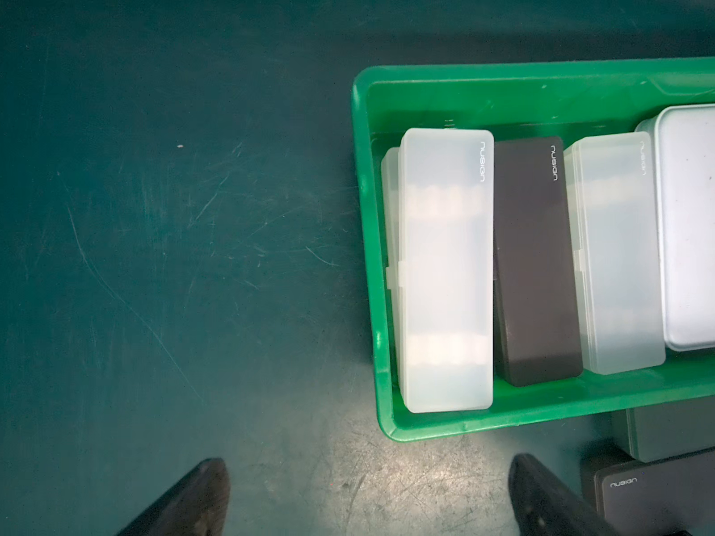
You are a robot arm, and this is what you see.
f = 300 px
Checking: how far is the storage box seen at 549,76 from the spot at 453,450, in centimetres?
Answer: 30.3 centimeters
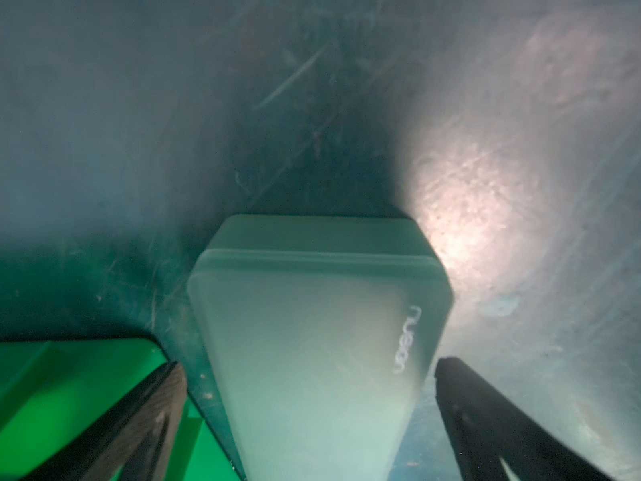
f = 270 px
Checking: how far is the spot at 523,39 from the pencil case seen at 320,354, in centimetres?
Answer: 9.1 centimeters
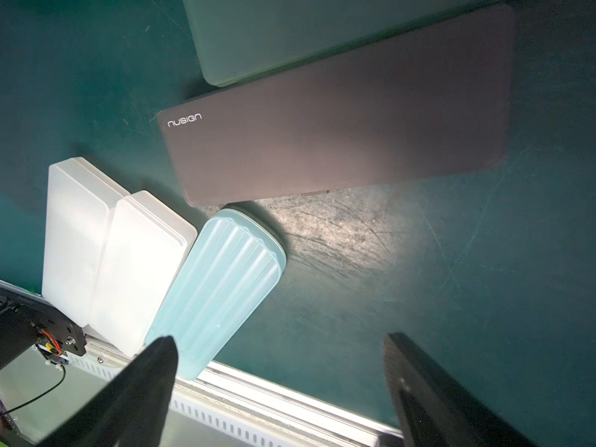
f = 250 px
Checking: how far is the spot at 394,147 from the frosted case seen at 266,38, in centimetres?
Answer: 8.9 centimeters
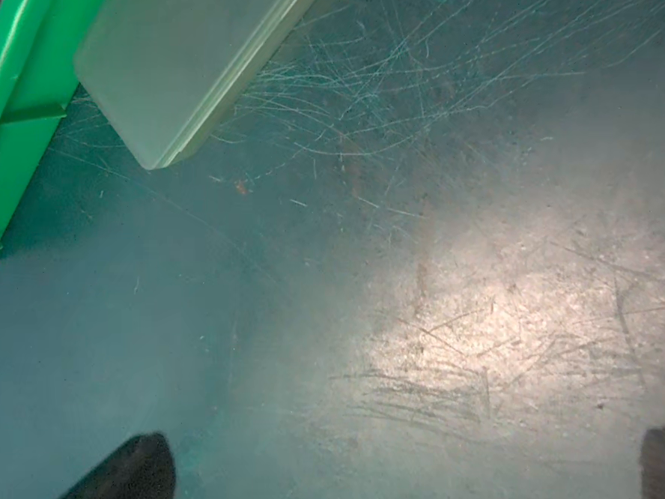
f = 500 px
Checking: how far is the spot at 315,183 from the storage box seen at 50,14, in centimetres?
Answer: 13.7 centimeters
